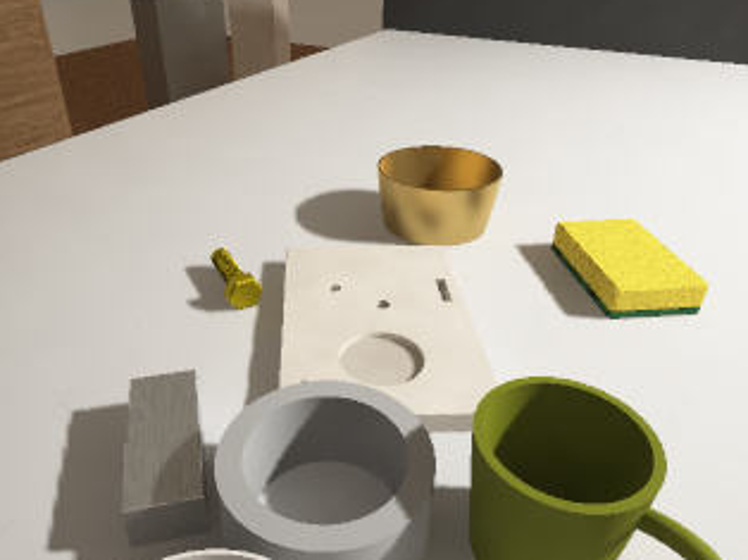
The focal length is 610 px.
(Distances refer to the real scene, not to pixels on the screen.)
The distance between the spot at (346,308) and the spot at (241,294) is 3.2 in.
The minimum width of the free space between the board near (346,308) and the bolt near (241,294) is 0.6 in.
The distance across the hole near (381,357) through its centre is 2.1 in.
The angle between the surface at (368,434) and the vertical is 0°.
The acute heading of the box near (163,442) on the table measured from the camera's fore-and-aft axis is 18°.
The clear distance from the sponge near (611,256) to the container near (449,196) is 2.3 in.
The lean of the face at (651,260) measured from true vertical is 90°.
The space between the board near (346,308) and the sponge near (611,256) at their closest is 4.0 in.
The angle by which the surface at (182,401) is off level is 0°.
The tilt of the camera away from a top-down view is 58°.
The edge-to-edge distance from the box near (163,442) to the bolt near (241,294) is 3.8 in.
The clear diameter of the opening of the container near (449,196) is 4.3 in.
